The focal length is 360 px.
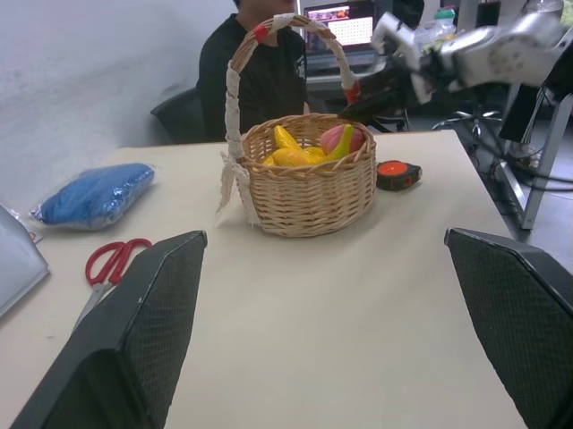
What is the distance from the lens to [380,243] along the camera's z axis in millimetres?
426

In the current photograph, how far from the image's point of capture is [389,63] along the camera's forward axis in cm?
43.1

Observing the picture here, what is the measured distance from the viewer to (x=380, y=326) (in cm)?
32.6

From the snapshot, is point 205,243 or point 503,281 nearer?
point 503,281

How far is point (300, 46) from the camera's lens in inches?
39.41

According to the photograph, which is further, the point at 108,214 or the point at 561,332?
the point at 108,214

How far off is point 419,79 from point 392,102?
41mm

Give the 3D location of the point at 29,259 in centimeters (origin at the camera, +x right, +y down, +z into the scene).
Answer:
(-33.2, 5.8, 44.9)

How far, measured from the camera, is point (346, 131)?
0.451m

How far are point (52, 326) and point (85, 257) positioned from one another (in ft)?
0.416

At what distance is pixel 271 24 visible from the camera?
354 mm

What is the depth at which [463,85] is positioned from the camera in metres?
0.415

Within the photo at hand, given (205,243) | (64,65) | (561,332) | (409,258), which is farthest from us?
(64,65)

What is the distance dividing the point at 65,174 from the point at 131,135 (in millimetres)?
200

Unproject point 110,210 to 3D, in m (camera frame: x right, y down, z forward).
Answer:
(-0.264, -0.007, 0.525)

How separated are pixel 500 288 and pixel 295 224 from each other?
36.4cm

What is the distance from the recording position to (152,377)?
2.54 inches

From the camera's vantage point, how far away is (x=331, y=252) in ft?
1.392

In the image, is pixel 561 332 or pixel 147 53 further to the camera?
pixel 147 53

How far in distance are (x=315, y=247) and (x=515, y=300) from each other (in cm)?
36.5

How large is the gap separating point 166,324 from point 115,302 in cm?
1.2

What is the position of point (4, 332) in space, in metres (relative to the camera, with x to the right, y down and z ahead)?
(-0.327, 0.137, 0.402)

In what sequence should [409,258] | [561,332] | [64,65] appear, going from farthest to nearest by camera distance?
[64,65] → [409,258] → [561,332]
